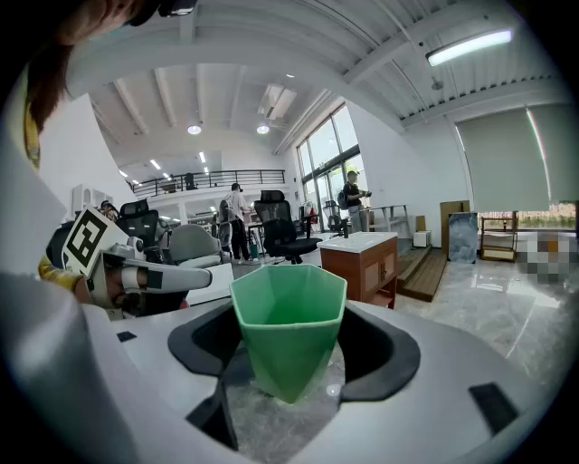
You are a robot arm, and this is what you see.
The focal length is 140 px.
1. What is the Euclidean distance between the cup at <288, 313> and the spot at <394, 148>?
Approximately 384 centimeters.
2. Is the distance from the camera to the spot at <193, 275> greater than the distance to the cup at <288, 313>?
Yes.
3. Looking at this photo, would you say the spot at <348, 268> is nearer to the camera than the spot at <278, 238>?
Yes.
